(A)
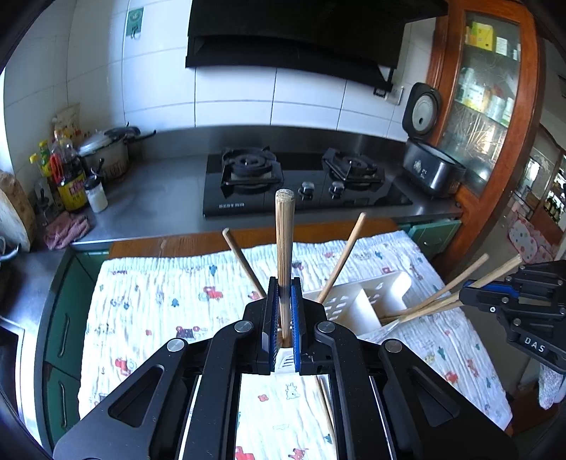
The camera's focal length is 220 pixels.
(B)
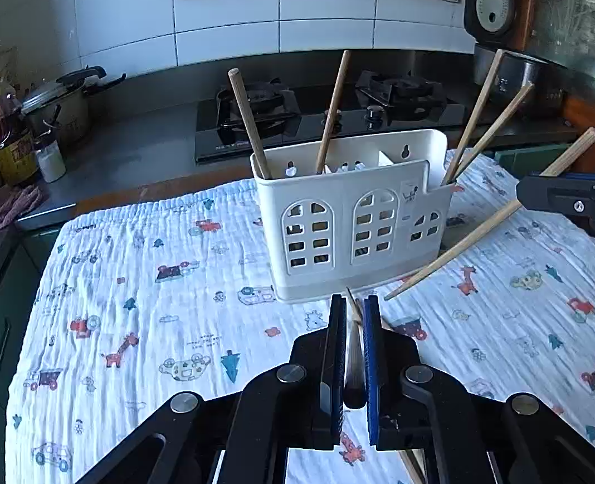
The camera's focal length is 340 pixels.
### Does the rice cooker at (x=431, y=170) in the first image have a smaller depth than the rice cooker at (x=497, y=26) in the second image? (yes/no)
yes

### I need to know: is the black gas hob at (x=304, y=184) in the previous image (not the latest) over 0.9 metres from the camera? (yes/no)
no

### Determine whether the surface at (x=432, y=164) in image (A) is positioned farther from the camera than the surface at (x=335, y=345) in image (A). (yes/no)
yes

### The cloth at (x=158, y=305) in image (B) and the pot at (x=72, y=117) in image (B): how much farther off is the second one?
0.399 metres

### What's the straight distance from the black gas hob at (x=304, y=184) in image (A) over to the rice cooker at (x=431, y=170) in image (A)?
0.592 metres

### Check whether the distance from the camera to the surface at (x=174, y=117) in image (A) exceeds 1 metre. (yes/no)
no

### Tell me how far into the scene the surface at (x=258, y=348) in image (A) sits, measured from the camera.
0.072 metres

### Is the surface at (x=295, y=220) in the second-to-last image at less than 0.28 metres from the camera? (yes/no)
no

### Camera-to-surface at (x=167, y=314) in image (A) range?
0.316 metres

